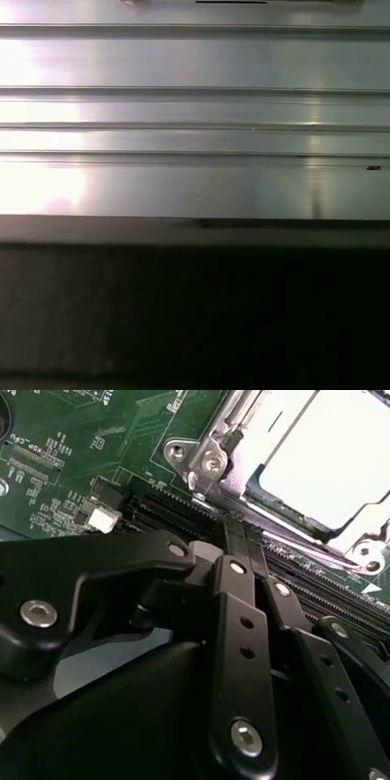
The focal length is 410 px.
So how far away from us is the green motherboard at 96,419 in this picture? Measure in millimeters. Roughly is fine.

138 mm.

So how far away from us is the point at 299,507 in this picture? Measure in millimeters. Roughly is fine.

146 mm.

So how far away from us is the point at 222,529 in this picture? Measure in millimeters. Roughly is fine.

141 mm.

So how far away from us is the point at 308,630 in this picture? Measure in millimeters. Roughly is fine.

111 mm.

